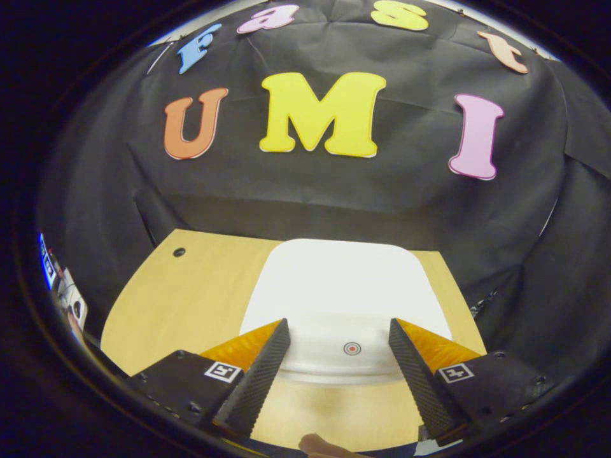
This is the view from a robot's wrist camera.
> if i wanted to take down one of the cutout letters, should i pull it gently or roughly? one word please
gently
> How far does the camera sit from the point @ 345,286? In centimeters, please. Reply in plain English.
It's roughly 21.2 cm from the lens.
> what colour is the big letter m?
bright yellow
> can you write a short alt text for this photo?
a fisheye view of a two-fingered gripper over a table, with colourful letters on a dark cloth behind it.
